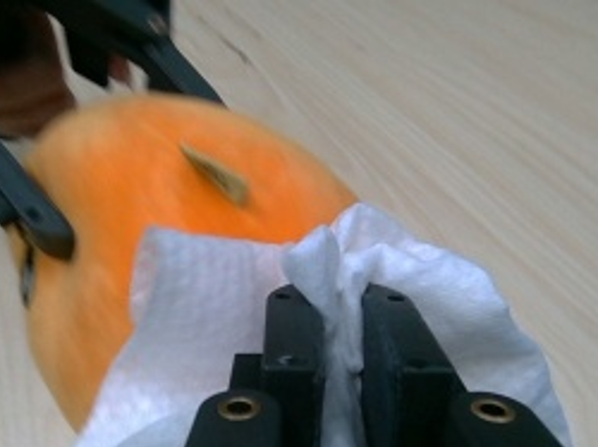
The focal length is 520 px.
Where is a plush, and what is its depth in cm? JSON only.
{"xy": [142, 161], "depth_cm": 13.9}
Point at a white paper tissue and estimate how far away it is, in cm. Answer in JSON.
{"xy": [206, 278], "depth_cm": 10.5}
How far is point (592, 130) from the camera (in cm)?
31.4
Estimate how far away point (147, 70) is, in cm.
17.3
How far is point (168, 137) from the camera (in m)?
0.137
